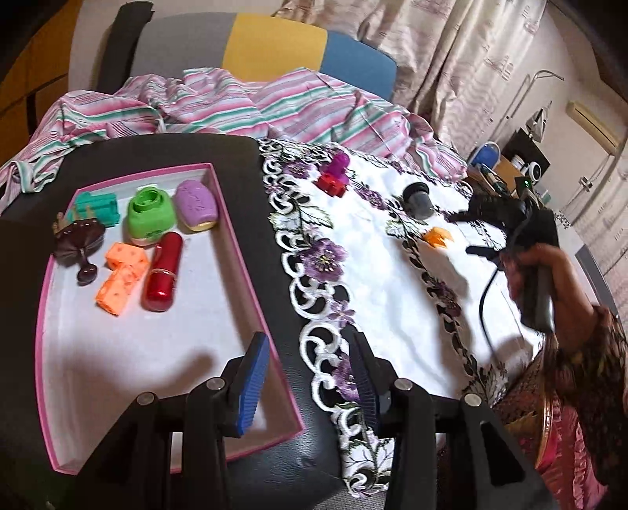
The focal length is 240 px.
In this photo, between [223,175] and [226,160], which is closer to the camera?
[223,175]

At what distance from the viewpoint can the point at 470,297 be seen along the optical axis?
313mm

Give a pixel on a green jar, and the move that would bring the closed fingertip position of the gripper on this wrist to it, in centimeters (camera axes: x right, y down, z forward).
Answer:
[151,216], offset (-14.0, -8.6, 4.7)

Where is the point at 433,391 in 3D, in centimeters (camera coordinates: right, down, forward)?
(12.3, 11.5, 19.4)

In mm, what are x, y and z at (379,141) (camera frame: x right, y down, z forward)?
(204, -383, 597)

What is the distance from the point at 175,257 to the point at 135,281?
0.137 feet

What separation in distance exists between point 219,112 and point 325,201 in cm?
41.8

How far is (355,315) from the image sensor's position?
0.22m

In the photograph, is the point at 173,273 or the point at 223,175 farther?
the point at 223,175

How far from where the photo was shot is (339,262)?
259mm

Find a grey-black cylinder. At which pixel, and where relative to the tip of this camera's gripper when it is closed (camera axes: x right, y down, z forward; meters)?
(418,200), offset (0.199, -0.168, 0.259)

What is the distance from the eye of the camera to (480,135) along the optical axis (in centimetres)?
121.0

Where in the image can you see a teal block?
(98, 206)

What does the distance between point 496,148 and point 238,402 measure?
241.1cm

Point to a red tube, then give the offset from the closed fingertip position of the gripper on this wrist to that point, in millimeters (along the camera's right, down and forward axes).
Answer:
(163, 271), offset (-111, -37, 30)

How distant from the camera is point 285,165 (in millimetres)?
351

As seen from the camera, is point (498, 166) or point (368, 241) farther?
point (498, 166)

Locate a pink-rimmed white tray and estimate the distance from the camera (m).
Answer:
(203,288), 0.191 m

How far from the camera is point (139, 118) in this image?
35.4cm

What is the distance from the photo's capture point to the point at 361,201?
0.36m

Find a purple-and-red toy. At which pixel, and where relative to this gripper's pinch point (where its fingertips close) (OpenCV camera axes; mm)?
(336,175), offset (46, -199, 245)

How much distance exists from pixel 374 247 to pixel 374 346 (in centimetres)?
13.7

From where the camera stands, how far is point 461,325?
0.27 m
